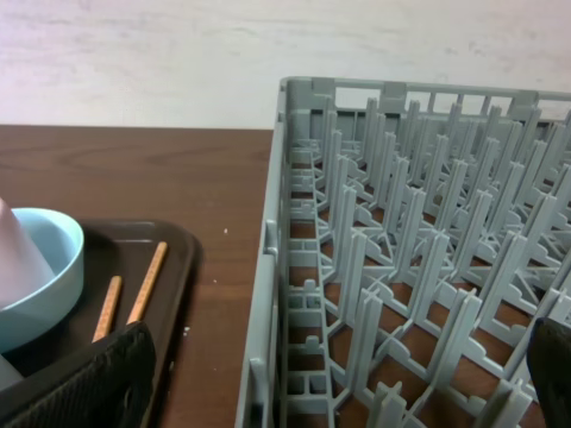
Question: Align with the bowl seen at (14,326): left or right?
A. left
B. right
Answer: A

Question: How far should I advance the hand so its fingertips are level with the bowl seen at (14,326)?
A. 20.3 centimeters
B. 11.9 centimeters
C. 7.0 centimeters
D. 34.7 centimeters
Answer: B

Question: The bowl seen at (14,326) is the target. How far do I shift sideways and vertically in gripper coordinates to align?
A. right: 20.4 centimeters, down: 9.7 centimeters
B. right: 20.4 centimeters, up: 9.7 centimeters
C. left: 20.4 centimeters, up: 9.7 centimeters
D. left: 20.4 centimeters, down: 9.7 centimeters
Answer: D

